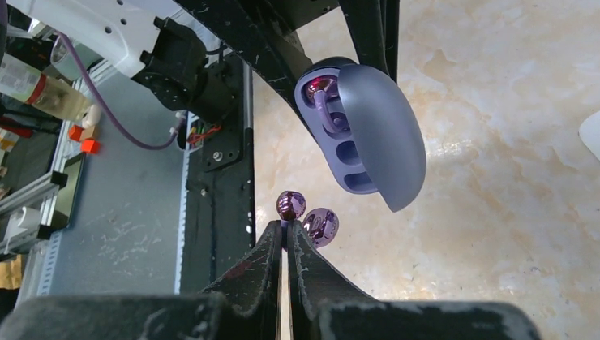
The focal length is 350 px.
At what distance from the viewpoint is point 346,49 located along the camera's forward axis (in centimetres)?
44.4

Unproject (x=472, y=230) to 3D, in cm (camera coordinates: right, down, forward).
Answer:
(14.5, 5.1, 29.4)

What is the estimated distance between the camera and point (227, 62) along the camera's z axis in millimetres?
558

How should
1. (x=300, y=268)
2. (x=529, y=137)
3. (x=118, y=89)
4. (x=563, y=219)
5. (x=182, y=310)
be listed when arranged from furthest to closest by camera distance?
(x=118, y=89), (x=529, y=137), (x=563, y=219), (x=300, y=268), (x=182, y=310)

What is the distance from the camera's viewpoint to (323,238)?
0.159 metres

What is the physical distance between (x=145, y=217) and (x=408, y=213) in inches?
15.88

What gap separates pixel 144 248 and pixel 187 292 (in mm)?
123

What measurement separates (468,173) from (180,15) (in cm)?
64.4

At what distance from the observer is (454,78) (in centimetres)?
35.1

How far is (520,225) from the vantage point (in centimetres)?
27.7

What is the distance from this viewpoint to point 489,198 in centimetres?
29.6

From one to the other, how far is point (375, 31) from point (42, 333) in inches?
5.41

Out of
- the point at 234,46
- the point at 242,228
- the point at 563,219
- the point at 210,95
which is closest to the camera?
the point at 234,46

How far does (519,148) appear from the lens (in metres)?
0.297

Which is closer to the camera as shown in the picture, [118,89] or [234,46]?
[234,46]

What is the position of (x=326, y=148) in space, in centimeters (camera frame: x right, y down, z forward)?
(1.1, -0.9, 15.4)

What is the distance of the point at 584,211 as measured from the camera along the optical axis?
10.16 inches

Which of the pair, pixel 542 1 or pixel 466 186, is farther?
pixel 542 1

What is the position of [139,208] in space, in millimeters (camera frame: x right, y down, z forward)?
(-259, 63, 557)

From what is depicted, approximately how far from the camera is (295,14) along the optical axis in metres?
0.176

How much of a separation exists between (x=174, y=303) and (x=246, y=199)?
0.418m

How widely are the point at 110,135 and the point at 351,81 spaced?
70.6 cm
